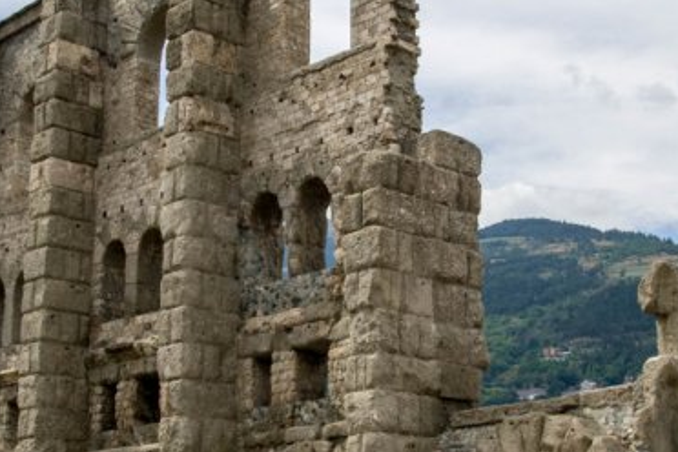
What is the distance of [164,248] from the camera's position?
22596mm

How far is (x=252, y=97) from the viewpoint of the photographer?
75.9 ft

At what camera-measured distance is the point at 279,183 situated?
874 inches

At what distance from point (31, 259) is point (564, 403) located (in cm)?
1186

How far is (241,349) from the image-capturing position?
2195 cm

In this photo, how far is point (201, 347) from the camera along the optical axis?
2141cm

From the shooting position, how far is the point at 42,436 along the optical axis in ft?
78.3

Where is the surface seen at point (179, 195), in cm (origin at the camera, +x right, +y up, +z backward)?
(-262, 49, -2207)

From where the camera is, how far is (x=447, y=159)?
67.0 feet

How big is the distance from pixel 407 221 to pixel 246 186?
4.19 m

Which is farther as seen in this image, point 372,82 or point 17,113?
point 17,113

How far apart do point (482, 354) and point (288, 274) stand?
3568 mm

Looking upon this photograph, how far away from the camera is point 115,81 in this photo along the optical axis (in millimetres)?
26553

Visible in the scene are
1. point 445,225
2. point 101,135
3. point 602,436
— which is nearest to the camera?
point 602,436

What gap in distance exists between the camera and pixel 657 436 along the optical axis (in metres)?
15.5

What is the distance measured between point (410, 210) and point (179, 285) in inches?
170

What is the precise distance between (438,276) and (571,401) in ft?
11.4

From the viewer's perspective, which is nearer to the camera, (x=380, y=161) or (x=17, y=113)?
(x=380, y=161)

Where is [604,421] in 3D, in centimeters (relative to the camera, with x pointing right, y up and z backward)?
(333, -246, -1679)

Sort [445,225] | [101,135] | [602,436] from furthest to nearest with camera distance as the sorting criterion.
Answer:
1. [101,135]
2. [445,225]
3. [602,436]

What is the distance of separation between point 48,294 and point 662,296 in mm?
12524

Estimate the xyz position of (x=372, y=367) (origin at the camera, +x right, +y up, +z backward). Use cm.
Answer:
(47, -197, -1862)

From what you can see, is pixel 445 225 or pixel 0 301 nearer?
pixel 445 225
